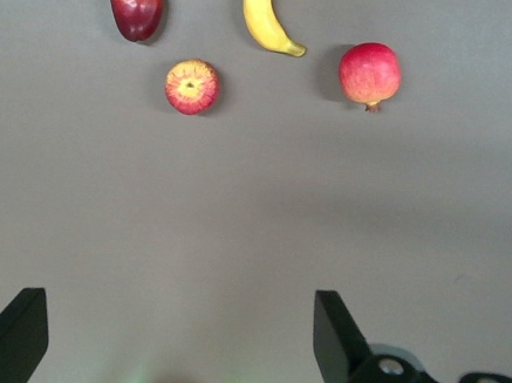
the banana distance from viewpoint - 23.1 inches
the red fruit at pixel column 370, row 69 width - 3.0 inches
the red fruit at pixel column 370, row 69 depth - 21.7 inches
